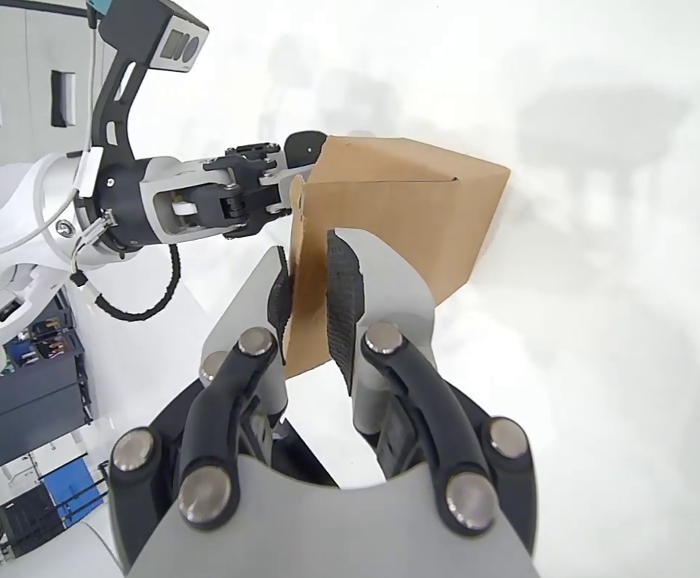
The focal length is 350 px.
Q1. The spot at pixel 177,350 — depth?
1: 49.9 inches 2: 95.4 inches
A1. 2: 95.4 inches

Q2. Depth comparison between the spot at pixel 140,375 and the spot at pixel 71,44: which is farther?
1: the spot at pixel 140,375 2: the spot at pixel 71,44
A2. 1: the spot at pixel 140,375

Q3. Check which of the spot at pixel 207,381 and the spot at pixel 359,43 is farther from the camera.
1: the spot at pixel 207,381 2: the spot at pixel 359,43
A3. 2: the spot at pixel 359,43

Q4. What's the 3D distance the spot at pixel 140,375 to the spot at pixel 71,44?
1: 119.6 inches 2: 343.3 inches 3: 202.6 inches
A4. 1: 119.6 inches

